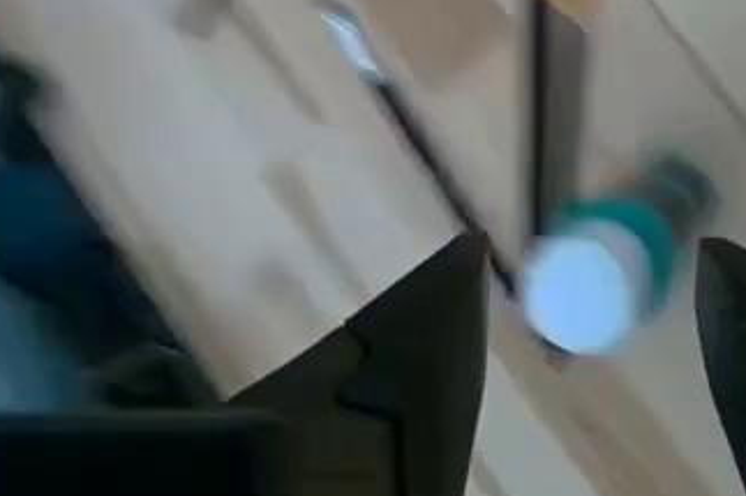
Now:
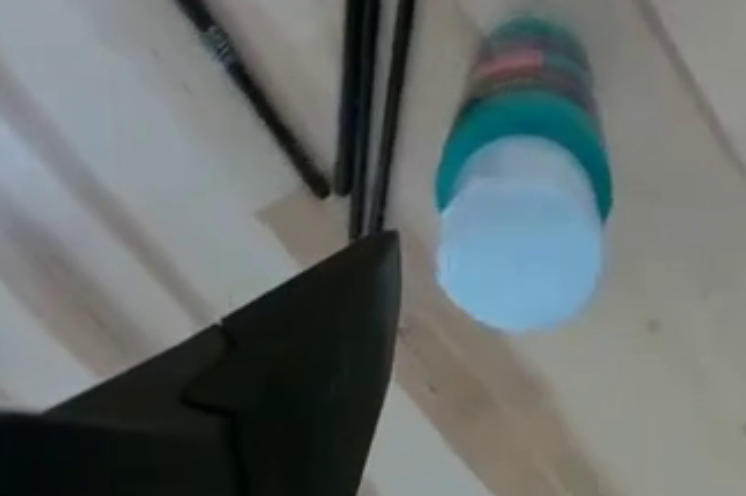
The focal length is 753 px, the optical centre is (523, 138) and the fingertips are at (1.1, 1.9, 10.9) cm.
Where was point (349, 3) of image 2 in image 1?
[531, 147]
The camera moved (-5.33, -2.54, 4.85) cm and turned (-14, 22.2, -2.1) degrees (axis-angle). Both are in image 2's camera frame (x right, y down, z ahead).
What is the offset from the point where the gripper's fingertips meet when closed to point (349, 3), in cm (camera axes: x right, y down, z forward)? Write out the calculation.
In image 1: (531, 147)
Lens distortion: small
Without the rotation = (531, 147) rotated by (14, -22.2, 2.1) degrees = (222, -55)
Disparity in x = 222 − 349 = -127 px
Pixels from centre = 222 − 523 = -301 px
Depth = (focal length × move right − pixels from centre × move ahead) / disparity = (753 × (-5.33) − (-301) × 4.85) / (-127) = (-4013.49 − (-1459.85)) / (-127) = -2553.64 / (-127) = 20.1 cm
Right of the camera = (x − centre x) × depth / focal length = (349 − 523) × 20.1 / 753 = -4.6 cm
Down from the camera = (y − centre y) × depth / focal length = (3 − 138) × 20.1 / 753 = -3.6 cm
Offset = (right, down, depth) − fingertips = (-4.6, -3.6, 20.1) − (1.1, 1.9, 10.9) = (-5.7, -5.5, 9.2) cm
Between the fingers? no
